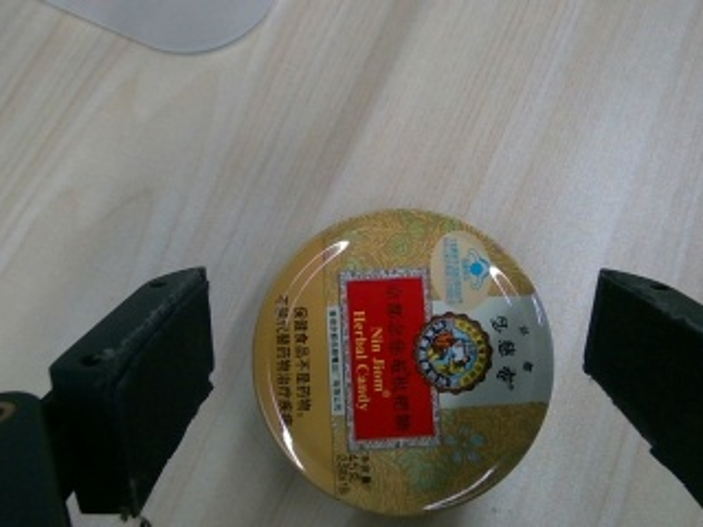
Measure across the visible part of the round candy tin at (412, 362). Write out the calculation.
Real span ≈ 6.9 cm
Endpoints: (255, 362), (552, 362)
Span in the image = 552 - 255 = 297 px
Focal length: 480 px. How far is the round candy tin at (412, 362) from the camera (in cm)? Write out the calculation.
Distance from the camera = focal length * real span / span in the image = 480 * 6.9 / 297 = 11.2 cm
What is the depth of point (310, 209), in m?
0.141
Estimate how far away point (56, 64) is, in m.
0.148
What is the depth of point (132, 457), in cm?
6.6
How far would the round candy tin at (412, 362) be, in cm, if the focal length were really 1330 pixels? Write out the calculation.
Distance from the camera = focal length * real span / span in the image = 1330 * 6.9 / 297 = 30.9 cm
